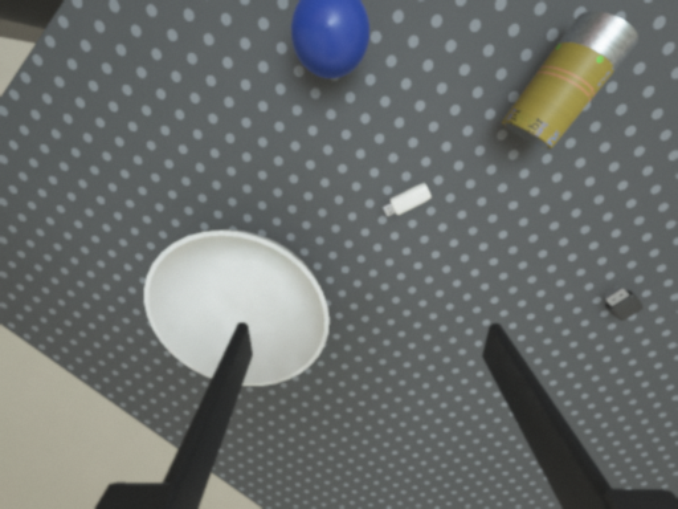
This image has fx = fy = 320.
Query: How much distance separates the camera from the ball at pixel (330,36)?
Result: From the look of it, the ball at pixel (330,36) is 16.0 cm from the camera.
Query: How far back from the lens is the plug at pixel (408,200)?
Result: The depth of the plug at pixel (408,200) is 22.7 cm.
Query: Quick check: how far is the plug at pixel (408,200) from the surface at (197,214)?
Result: The 3D distance between the plug at pixel (408,200) and the surface at (197,214) comes to 15.8 cm.
